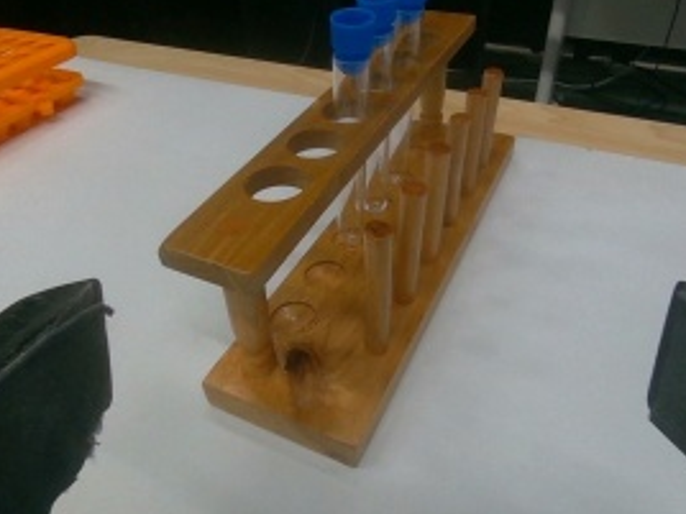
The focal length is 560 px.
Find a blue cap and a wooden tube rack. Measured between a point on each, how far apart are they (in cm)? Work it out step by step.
Blue cap: pixel (351, 21), depth ≈ 20.5 cm
Wooden tube rack: pixel (298, 379), depth ≈ 21.6 cm
Gap in the image plane ≈ 13.6 cm
Depth gap = 21.6 − 20.5 = 1.1 cm
Distance = √(gap in the image plane² + depth gap²) = √(13.6² + 1.1²) = 13.6 cm
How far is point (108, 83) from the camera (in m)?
0.497
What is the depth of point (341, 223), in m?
0.290
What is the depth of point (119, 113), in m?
0.447
